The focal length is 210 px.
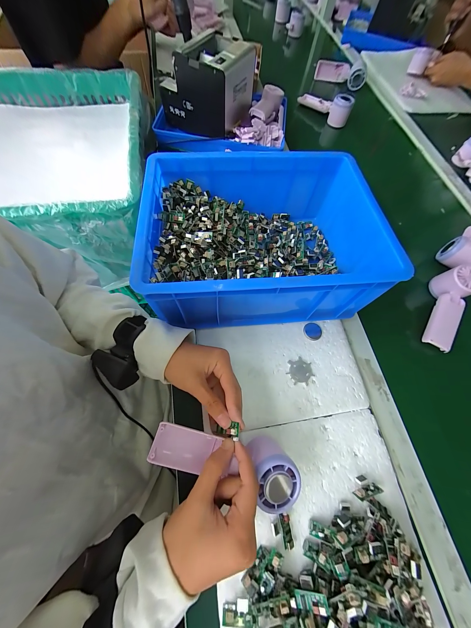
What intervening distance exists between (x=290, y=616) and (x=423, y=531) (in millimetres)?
201

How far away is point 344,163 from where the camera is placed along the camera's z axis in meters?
0.354

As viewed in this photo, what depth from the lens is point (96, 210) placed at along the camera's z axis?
36.3cm

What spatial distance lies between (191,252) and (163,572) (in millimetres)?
315

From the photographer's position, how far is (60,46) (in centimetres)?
52.5

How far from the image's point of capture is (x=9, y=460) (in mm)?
170

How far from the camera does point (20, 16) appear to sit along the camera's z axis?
48.5cm

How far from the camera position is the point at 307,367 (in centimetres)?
32.9

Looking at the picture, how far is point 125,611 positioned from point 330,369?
32.9cm

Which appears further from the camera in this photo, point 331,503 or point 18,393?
point 331,503

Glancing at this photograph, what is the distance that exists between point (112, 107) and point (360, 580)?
3.216 ft

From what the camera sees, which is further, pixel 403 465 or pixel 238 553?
pixel 403 465

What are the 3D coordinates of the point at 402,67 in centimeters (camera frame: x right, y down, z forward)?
(58.7, -86.5, 73.5)

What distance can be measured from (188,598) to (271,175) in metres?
0.535

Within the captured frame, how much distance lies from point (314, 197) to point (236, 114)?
0.982ft

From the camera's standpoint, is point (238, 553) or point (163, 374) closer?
point (238, 553)

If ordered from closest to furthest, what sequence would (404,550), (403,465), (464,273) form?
(404,550) < (403,465) < (464,273)

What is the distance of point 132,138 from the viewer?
424mm

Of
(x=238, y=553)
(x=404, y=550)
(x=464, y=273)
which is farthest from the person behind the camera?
(x=464, y=273)

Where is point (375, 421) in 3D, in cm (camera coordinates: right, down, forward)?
(20.6, 15.8, 30.9)

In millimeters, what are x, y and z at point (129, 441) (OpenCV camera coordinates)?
(-173, 209, 343)

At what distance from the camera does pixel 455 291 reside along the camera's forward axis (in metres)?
0.376

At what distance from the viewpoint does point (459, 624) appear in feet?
0.789
